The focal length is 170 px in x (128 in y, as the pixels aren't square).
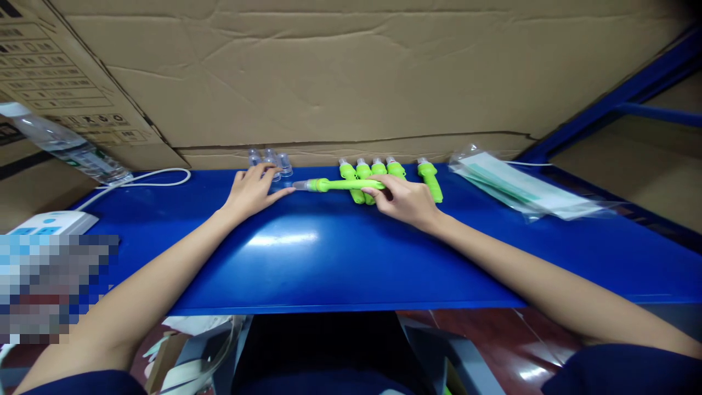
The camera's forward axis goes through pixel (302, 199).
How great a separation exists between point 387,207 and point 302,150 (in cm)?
27.6

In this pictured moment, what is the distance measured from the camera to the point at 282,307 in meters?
0.234

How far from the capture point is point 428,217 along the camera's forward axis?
0.249 metres

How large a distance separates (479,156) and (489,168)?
0.048 meters

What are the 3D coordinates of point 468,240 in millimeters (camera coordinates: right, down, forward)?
(227, 75, 238)

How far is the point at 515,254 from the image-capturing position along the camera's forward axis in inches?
8.73

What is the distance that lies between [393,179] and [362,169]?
16.5 centimetres

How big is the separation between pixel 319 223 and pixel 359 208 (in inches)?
3.80

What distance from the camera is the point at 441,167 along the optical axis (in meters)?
0.451

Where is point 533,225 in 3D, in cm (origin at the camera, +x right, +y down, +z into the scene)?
(41.6, 6.4, 31.4)

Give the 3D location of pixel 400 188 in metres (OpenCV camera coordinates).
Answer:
(0.137, -0.018, 0.243)

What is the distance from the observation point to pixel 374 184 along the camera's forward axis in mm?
274

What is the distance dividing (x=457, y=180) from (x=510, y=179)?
0.084 m

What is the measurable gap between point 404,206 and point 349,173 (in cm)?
18.8

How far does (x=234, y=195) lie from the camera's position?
0.301 m

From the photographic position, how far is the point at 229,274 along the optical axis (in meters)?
0.255

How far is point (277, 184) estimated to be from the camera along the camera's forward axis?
48.5 cm

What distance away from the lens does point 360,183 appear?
0.288 metres
